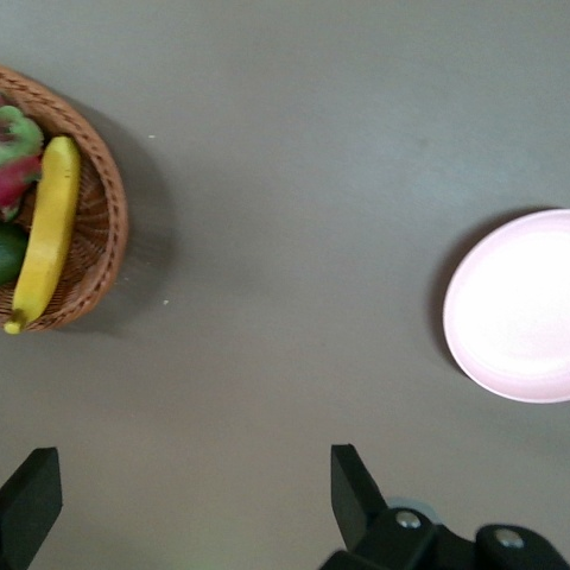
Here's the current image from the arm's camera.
From the viewpoint of this photo, the pink plate is 45.9 cm away.
Side to side, the width of the banana is about 4.0 cm.
The longest measurement of the banana is around 18.6 cm.
The banana has a depth from the camera of 45.8 cm.
